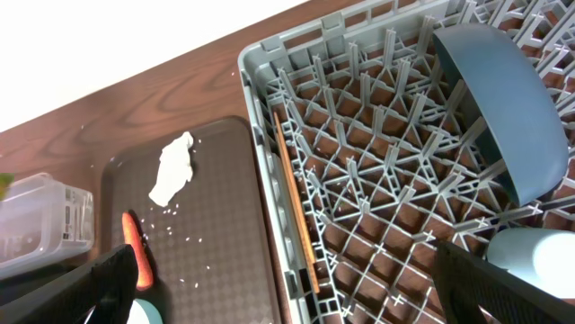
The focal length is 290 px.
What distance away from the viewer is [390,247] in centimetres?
39.4

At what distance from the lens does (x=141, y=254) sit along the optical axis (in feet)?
1.56

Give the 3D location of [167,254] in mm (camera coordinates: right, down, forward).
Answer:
(-192, 154, 475)

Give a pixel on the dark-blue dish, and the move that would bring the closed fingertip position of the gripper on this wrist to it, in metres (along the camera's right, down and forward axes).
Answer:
(503,108), offset (0.173, -0.076, 0.133)

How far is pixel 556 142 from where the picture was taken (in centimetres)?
23.4

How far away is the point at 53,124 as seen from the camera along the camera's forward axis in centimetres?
64.3

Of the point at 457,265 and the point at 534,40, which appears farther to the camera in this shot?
the point at 534,40

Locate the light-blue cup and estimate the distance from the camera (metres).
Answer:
(539, 256), 0.269 metres

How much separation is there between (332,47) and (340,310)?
0.39 meters

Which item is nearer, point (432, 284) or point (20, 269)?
point (432, 284)

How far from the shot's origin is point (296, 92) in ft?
1.61

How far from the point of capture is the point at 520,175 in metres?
0.24

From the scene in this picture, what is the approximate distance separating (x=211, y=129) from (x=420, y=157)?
0.35 m

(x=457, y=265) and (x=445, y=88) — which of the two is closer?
(x=457, y=265)

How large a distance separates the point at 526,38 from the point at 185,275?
2.019ft

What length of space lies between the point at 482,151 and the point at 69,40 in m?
0.69

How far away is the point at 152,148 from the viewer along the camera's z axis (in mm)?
548

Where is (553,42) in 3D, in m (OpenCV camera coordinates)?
(0.380, -0.166, 0.408)

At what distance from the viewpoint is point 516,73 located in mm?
232
